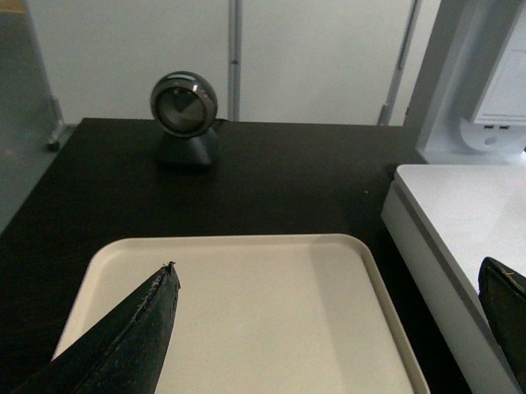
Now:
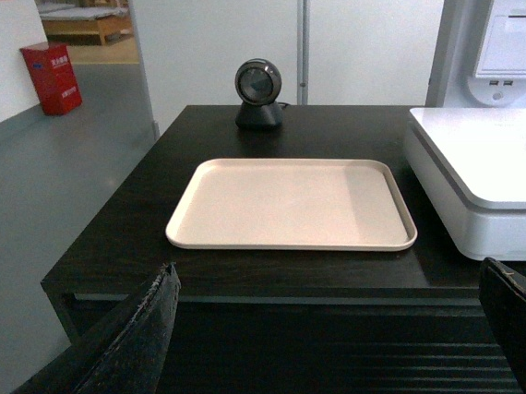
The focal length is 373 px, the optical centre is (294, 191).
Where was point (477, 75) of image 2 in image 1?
[476, 120]
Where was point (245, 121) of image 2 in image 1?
[169, 158]
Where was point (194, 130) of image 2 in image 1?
[91, 168]
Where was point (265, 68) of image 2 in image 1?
[193, 88]
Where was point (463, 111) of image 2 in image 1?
[462, 172]
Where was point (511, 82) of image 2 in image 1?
[508, 126]
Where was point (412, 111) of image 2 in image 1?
[399, 170]
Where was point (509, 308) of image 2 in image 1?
on the gripper
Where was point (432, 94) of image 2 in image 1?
[410, 128]
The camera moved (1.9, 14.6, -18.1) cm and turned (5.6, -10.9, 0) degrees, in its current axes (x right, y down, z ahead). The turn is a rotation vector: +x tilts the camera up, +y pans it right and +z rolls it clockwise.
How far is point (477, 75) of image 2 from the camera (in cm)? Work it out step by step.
Same point in image 1: (476, 120)
Lens distortion: small
Without the rotation = (476, 120) rotated by (-5.6, 10.9, 0) degrees = (570, 151)
Parallax in x = 570 - 477 = 93 px
Pixels from centre = 570 - 294 = 276 px
Depth = (focal length * move right - pixels from centre * move ahead) / parallax = (373 * 1.9 - 276 * (-18.1)) / 93 = (708.7 - (-4995.6)) / 93 = 5704.3 / 93 = 61.3 cm
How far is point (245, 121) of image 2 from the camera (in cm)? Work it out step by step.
Same point in image 1: (169, 158)
Lens distortion: small
Without the rotation = (169, 158) rotated by (-5.6, 10.9, 0) degrees = (244, 195)
Parallax in y = 195 - 121 = 74 px
Pixels from centre = 195 - 191 = 4 px
Depth = (focal length * move down - pixels from centre * move ahead) / parallax = (373 * 14.6 - 4 * (-18.1)) / 74 = (5445.8 - (-72.4)) / 74 = 5518.2 / 74 = 74.6 cm
